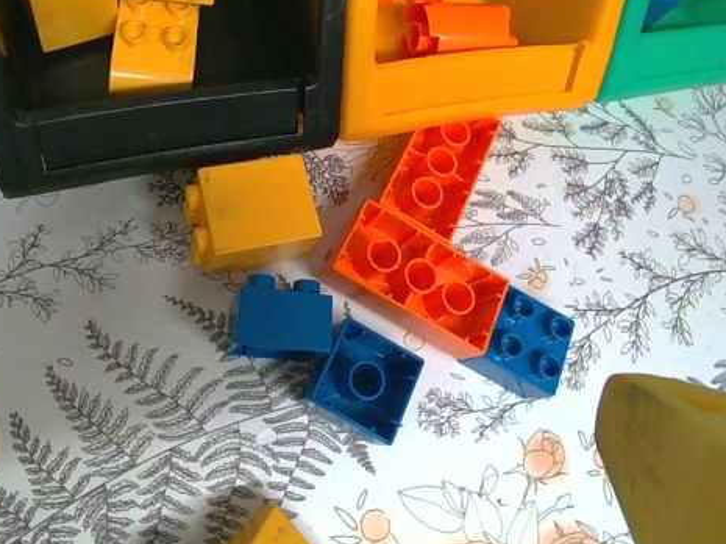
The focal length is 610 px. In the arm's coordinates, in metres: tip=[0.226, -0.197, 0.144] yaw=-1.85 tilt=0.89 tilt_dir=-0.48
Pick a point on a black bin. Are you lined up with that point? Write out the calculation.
Black bin: at (153, 128)
Spot straight below the gripper: (205, 430)
Error right in the image ≈ -0.025 m
Error up in the image ≈ 0.093 m
Image right, in the arm's axes = (cos(yaw), sin(yaw)) = (cos(-1.85), sin(-1.85)) = (-0.276, -0.961)
Image up, in the arm's axes = (-sin(yaw), cos(yaw)) = (0.961, -0.276)
Move = error right * image right + error up * image up = -0.025 * (-0.276, -0.961) + 0.093 * (0.961, -0.276) = (0.096, -0.002) m
Goal = tip + move = (0.226, -0.197) + (0.096, -0.002) = (0.322, -0.199) m
Length of the move = sqrt(0.096^2 + (-0.002)^2) = 0.096 m
Lined up (within 0.02 m)? 0.096 >= 0.02, so no
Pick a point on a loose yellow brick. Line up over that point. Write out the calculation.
Loose yellow brick: at (252, 211)
Spot straight below the gripper: (205, 430)
Error right in the image ≈ 0.010 m
Error up in the image ≈ 0.070 m
Image right, in the arm's axes = (cos(yaw), sin(yaw)) = (cos(-1.85), sin(-1.85)) = (-0.276, -0.961)
Image up, in the arm's axes = (-sin(yaw), cos(yaw)) = (0.961, -0.276)
Move = error right * image right + error up * image up = 0.010 * (-0.276, -0.961) + 0.070 * (0.961, -0.276) = (0.065, -0.029) m
Goal = tip + move = (0.226, -0.197) + (0.065, -0.029) = (0.291, -0.226) m
Length of the move = sqrt(0.065^2 + (-0.029)^2) = 0.071 m
Lined up before moving (within 0.02 m)? 0.071 >= 0.02, so no
